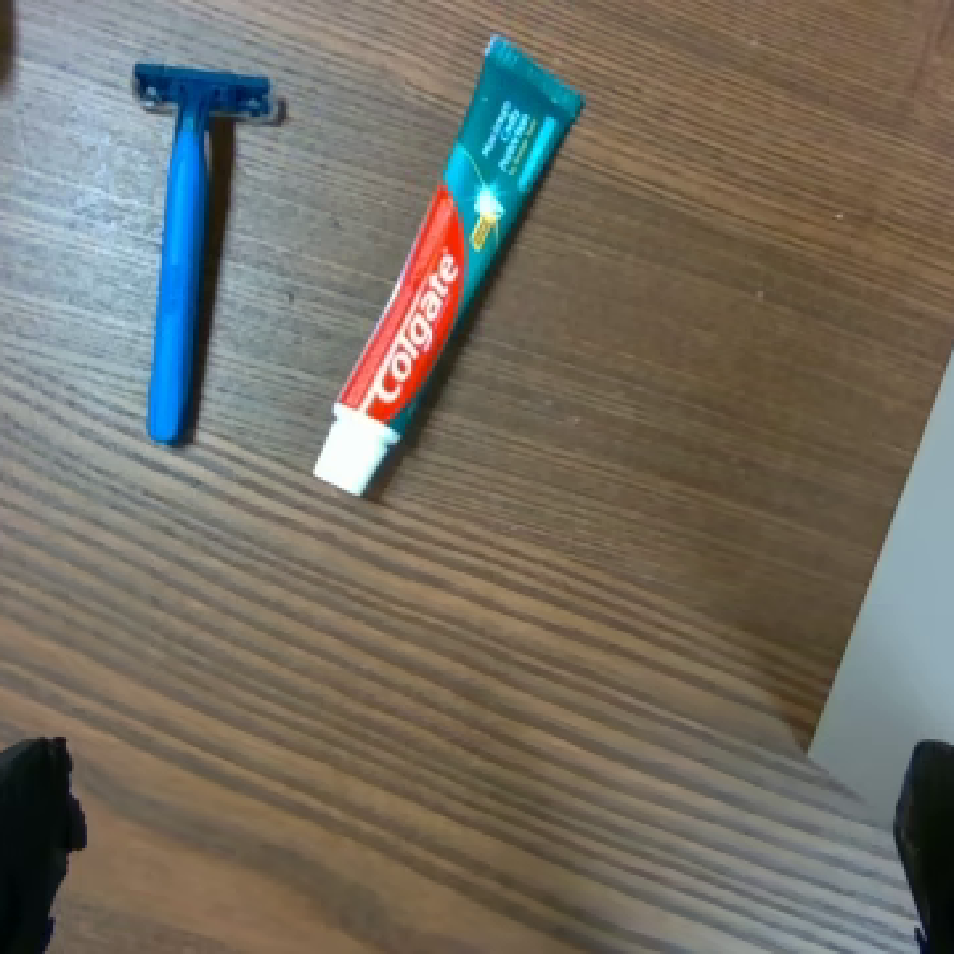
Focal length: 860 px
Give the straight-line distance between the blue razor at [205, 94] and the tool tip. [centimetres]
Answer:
23.5cm.
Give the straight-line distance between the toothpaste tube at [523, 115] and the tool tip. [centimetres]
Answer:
22.1cm.
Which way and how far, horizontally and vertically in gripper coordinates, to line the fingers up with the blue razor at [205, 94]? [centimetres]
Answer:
8.5cm to the left, 6.3cm up.
